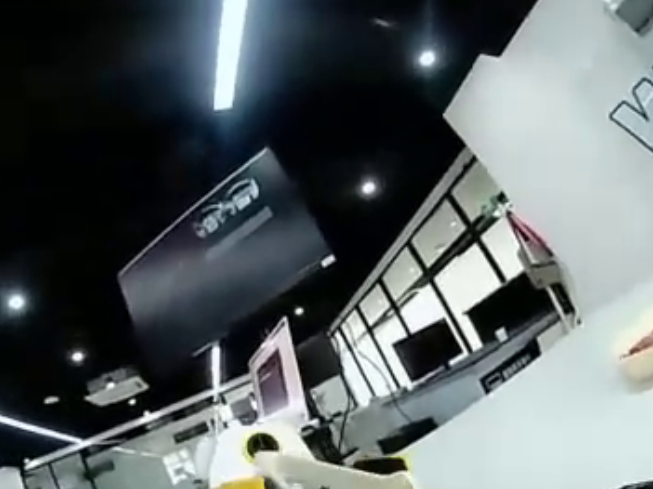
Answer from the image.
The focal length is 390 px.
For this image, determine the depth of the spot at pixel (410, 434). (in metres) 2.23
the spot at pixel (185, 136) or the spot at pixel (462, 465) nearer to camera spot at pixel (462, 465)
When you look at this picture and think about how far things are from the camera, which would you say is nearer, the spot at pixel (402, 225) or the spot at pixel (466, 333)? spot at pixel (466, 333)
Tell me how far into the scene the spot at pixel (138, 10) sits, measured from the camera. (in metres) 1.66
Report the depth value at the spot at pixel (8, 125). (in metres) 1.70
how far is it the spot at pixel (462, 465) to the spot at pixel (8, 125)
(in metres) 2.62
